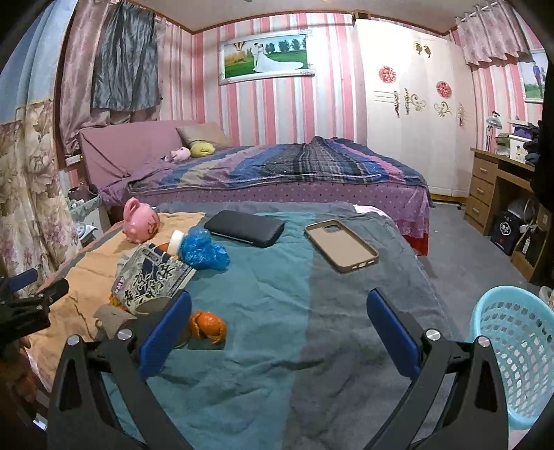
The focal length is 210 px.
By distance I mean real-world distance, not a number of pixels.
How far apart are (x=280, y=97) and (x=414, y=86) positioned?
67.23 inches

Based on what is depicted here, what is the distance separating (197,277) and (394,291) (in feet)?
0.895

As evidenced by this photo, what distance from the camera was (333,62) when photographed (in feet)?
6.919

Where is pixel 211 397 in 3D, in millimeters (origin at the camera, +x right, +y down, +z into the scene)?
(-56, 146, 132)

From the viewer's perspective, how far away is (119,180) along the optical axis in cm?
136.2

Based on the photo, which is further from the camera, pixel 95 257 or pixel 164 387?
pixel 95 257

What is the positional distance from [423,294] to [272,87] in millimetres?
2950

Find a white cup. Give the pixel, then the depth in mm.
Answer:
[175, 243], 307 mm

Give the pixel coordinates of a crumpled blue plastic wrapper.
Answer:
[204, 250]

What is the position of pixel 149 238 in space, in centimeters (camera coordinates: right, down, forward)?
(-28.3, 2.4, 41.2)

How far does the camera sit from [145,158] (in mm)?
1710

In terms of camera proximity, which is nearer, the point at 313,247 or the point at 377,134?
the point at 313,247

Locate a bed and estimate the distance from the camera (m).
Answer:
[277, 169], 0.991 m

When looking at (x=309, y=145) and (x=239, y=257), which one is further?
(x=309, y=145)

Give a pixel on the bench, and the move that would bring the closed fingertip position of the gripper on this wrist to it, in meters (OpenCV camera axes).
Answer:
(277, 380), offset (-0.001, 0.094, 0.018)

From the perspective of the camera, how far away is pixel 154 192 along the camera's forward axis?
1077 millimetres

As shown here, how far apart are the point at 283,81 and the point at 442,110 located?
204.1cm

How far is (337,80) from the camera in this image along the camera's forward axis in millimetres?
2220

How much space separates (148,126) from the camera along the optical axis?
177.0cm

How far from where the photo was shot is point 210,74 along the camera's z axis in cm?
240.5

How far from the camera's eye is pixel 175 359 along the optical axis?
0.163 m

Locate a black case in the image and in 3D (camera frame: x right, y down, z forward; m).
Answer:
[243, 228], at (-0.063, 0.003, 0.394)

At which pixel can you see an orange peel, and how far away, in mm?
[207, 327], 184 mm
